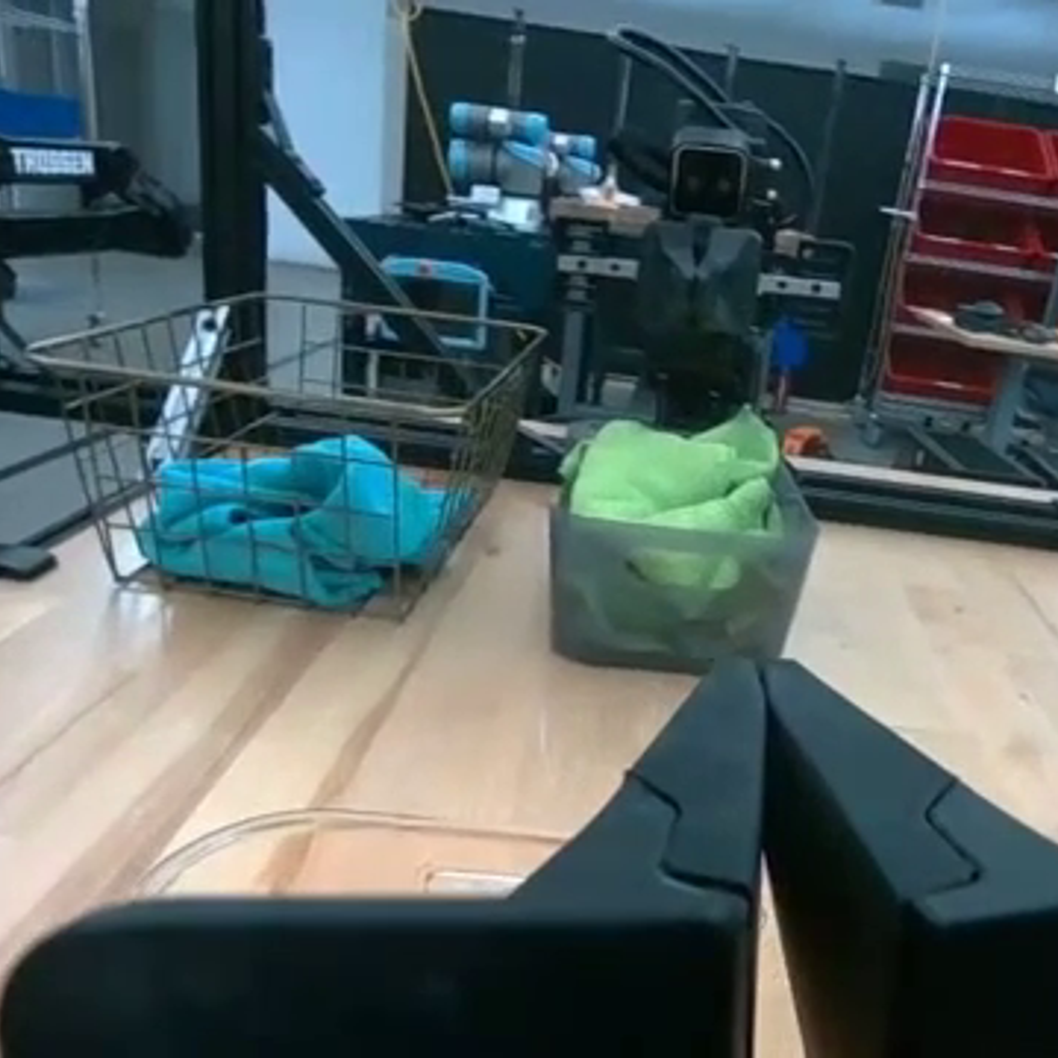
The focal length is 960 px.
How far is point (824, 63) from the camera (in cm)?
395.2
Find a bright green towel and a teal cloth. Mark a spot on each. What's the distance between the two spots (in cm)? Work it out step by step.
Bright green towel: at (656, 480), depth ≈ 53.0 cm
Teal cloth: at (298, 524), depth ≈ 48.9 cm
Difference across the image ≈ 18.5 cm
Depth difference = 53.0 - 48.9 = 4.1 cm
Total distance = √(difference across the image² + depth difference²) = √(18.5² + 4.1²) = 18.9 cm
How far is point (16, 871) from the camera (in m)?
0.311
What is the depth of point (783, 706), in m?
0.092
